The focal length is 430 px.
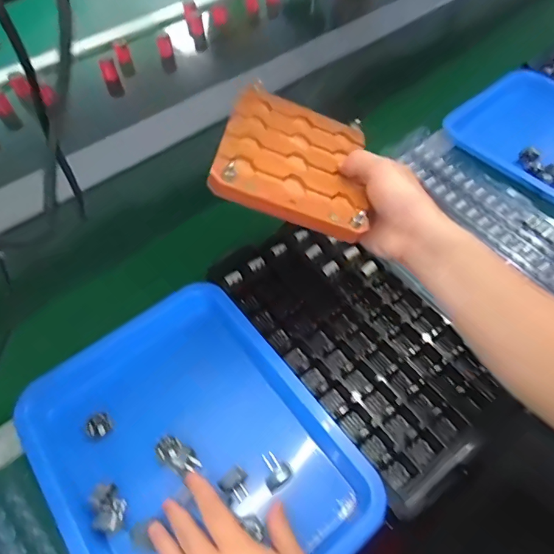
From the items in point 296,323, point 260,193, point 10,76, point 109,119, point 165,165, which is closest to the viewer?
point 260,193

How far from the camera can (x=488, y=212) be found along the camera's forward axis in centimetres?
61.8

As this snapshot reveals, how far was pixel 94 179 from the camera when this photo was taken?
1032mm

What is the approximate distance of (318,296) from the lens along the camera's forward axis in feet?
1.80

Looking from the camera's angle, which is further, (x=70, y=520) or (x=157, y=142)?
(x=157, y=142)

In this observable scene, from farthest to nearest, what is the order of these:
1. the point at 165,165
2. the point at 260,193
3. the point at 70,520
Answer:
the point at 165,165
the point at 70,520
the point at 260,193

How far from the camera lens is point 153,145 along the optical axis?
3.503ft

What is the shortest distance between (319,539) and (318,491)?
4.2 centimetres

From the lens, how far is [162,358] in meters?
0.54

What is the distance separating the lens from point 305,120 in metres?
0.49

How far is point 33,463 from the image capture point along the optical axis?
42.5 cm

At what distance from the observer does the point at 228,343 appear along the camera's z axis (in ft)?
1.87

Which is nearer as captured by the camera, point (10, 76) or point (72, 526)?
point (72, 526)

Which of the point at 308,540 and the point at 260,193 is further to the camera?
the point at 308,540

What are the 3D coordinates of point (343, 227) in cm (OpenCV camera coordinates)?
(5.9, -4.3, 37.9)

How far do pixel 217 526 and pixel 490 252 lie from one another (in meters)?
0.34

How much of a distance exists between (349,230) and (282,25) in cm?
149.4

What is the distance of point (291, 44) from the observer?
1.68 meters

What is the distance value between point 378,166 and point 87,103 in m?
0.82

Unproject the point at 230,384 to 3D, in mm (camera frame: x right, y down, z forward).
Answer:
(-60, 139, 556)

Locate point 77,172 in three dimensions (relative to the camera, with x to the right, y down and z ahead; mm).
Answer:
(-471, -247, 1013)

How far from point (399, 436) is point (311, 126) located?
14.08 inches

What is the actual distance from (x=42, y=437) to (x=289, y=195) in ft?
1.16
